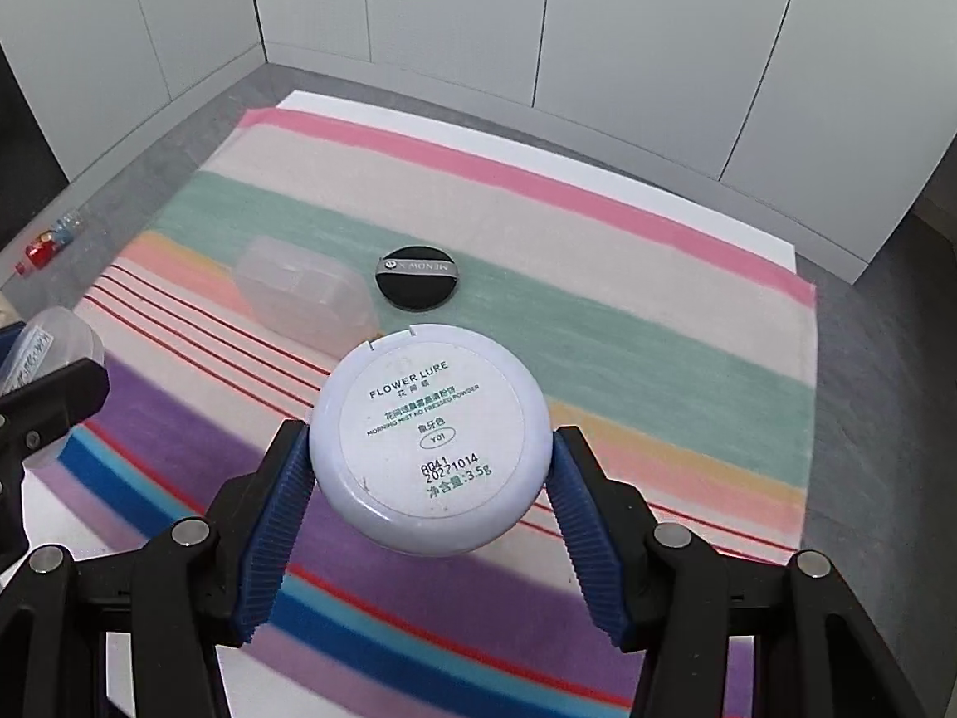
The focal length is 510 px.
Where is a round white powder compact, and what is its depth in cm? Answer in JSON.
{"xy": [430, 440], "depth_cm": 11.0}
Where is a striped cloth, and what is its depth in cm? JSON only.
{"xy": [661, 339], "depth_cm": 33.3}
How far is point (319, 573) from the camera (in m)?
0.250
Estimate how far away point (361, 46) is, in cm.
125.7
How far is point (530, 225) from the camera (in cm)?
39.7
